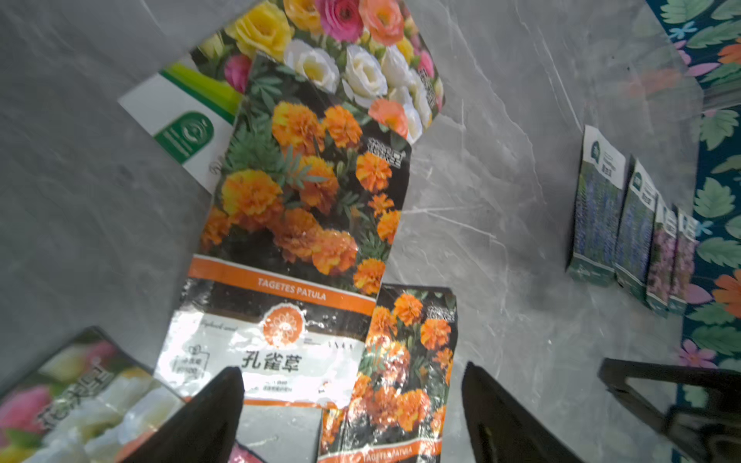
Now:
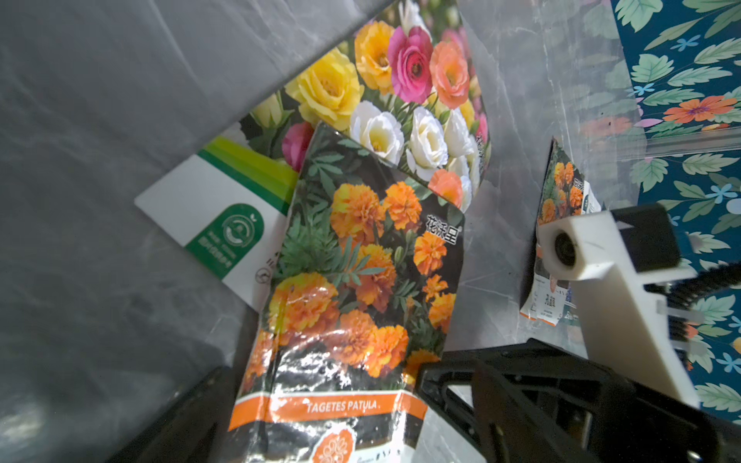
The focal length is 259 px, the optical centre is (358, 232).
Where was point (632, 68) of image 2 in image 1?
[661, 9]
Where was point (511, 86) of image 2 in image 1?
[468, 29]
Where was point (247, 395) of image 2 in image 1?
[204, 255]
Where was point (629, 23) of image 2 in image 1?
out of view
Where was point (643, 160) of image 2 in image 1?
[704, 115]
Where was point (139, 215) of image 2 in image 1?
[122, 112]
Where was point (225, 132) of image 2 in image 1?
[180, 60]
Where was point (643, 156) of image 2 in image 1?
[703, 110]
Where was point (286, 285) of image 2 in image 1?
[235, 176]
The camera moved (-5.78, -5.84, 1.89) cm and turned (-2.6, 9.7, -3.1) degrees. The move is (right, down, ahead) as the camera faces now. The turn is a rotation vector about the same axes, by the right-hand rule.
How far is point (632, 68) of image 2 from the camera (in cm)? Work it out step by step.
Match in image 1: (661, 9)
Lens distortion: small, but non-square pixels can throw off triangulation
Depth by eye ≈ 45.5 cm
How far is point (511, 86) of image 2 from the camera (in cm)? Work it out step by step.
Match in image 1: (468, 29)
Lens distortion: small, but non-square pixels can throw off triangulation
Depth by eye ≈ 20.6 cm
